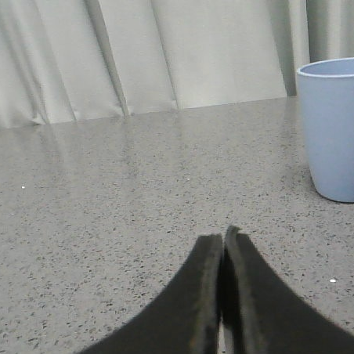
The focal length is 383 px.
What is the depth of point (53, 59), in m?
0.638
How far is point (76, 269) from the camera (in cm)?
27.0
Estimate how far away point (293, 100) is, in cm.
64.1
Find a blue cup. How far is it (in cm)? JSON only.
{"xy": [351, 129], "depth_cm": 27.5}
